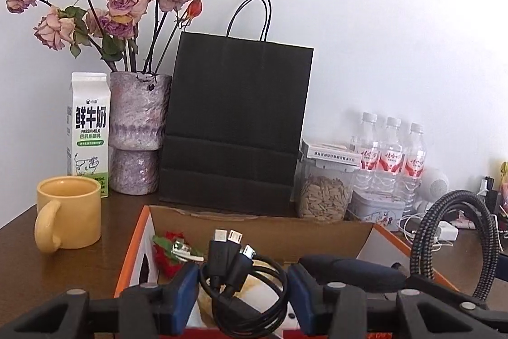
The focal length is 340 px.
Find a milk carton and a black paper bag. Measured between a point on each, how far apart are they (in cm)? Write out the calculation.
Milk carton: at (87, 131), depth ≈ 55.7 cm
Black paper bag: at (237, 120), depth ≈ 61.7 cm
Gap in the image plane ≈ 27.0 cm
Depth gap = 61.7 - 55.7 = 6.0 cm
Total distance = √(gap in the image plane² + depth gap²) = √(27.0² + 6.0²) = 27.7 cm
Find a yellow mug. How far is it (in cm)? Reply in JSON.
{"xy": [69, 218], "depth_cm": 39.8}
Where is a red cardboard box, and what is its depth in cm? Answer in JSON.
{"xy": [130, 270], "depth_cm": 27.5}
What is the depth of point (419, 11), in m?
0.651
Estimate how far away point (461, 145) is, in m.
0.740
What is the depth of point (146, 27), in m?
0.643
